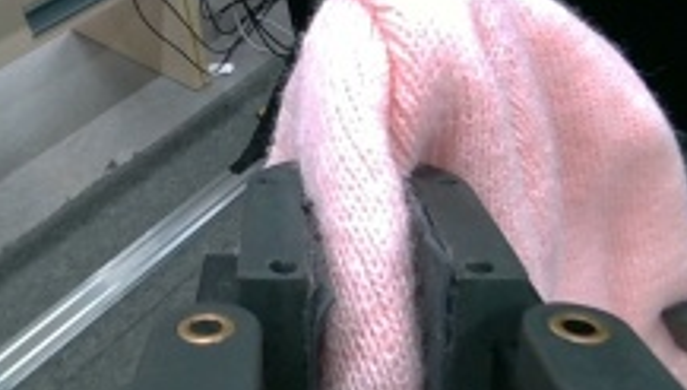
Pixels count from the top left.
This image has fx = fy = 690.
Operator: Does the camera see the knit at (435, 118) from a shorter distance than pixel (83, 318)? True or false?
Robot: true
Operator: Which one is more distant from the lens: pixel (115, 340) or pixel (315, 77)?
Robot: Ranking pixel (115, 340) and pixel (315, 77) by depth, the farther comes out as pixel (115, 340).
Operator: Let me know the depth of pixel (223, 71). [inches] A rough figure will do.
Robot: From the viewpoint of this photo, pixel (223, 71) is 70 inches away.
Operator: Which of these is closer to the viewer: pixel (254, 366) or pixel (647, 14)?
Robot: The nearer to the camera, of pixel (254, 366) and pixel (647, 14), is pixel (254, 366).
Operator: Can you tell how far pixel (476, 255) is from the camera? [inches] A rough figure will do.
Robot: Pixel (476, 255) appears at a camera distance of 3 inches.
